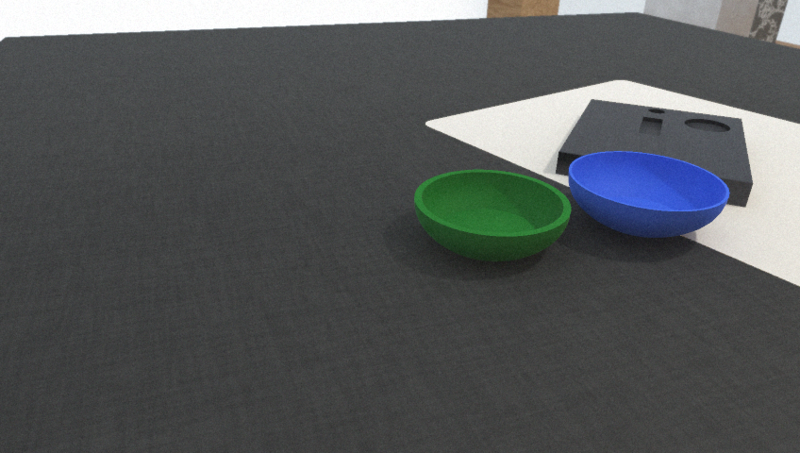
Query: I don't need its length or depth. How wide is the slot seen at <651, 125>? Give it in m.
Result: 0.014
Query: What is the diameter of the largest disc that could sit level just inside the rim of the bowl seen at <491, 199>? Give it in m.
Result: 0.073
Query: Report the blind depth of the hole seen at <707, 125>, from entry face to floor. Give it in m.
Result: 0.003
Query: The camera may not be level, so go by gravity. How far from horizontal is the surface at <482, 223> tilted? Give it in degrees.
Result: 0
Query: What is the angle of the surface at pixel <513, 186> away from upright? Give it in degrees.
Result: 14
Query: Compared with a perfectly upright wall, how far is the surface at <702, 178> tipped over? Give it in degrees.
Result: 9
